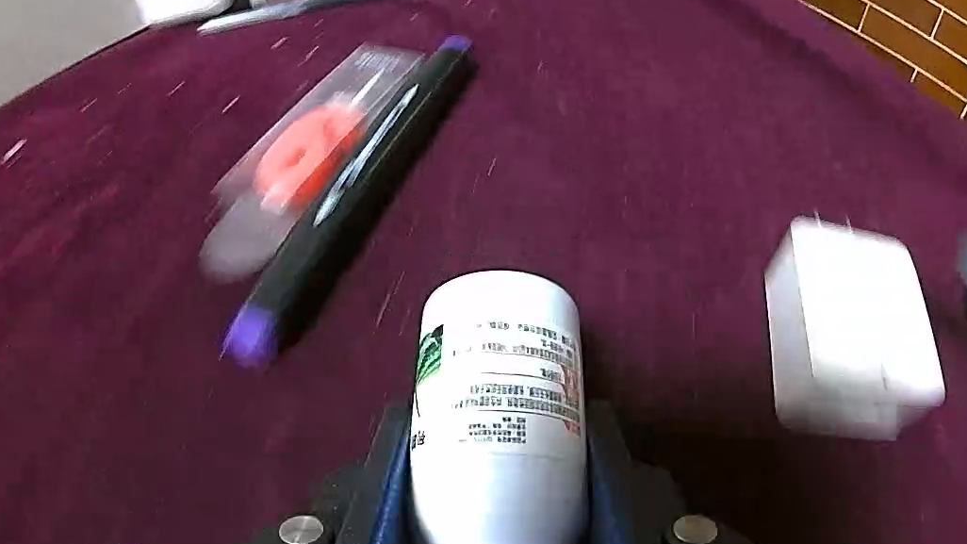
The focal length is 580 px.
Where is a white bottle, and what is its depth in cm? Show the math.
Position in the image: (497, 419)
Edge pixels: (411, 483), (585, 480)
Size in the image = sqrt((585 - 411)^2 + (483 - 480)^2) = 174 px
True size ≈ 3.0 cm
Distance from the camera = focal length * true size / size in the image = 580 * 3.0 / 174 = 10.0 cm
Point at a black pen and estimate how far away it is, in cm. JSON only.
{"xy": [329, 231], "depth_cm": 15.8}
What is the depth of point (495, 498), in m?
0.088
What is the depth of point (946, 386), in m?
0.138
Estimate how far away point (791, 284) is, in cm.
13.9
